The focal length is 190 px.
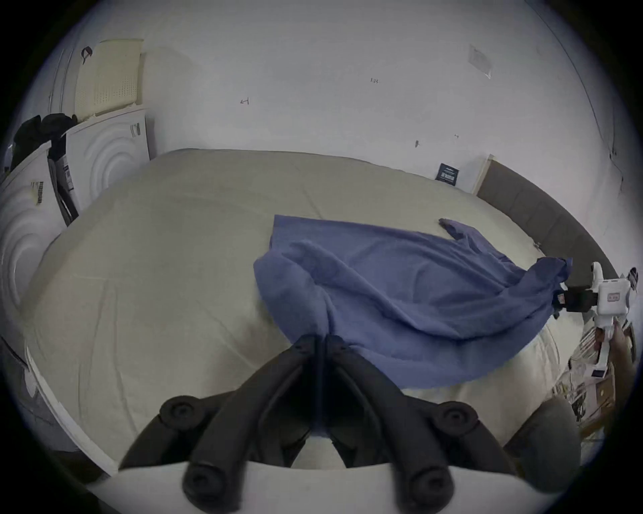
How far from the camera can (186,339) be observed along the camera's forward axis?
167 mm

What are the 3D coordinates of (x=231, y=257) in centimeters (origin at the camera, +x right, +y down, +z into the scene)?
(-13.5, 0.0, 26.3)

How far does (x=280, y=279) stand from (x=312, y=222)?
6.01 inches

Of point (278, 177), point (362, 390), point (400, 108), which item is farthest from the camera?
point (400, 108)

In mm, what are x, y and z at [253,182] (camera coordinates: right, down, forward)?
(-187, -207, 475)

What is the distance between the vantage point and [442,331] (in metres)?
0.20

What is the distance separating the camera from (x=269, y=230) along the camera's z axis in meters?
0.32

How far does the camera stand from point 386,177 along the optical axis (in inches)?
29.77

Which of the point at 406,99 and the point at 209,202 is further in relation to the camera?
the point at 406,99

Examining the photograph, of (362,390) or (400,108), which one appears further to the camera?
(400,108)

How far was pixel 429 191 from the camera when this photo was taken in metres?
0.73

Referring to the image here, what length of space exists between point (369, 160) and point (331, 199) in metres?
0.73

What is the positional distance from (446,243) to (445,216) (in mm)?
274

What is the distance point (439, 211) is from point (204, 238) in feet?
2.20

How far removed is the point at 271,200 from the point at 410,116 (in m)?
0.99

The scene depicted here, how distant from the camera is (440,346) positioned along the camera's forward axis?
191mm

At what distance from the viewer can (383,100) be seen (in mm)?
752

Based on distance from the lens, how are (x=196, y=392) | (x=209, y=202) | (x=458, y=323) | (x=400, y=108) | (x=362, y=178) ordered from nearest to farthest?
1. (x=196, y=392)
2. (x=458, y=323)
3. (x=209, y=202)
4. (x=362, y=178)
5. (x=400, y=108)

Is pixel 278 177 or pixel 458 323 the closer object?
pixel 458 323

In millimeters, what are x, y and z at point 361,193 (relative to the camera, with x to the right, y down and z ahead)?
(117, -190, 532)

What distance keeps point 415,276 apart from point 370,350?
15.2 centimetres

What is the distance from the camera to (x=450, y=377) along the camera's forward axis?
159 mm

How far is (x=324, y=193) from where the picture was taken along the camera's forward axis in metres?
0.48
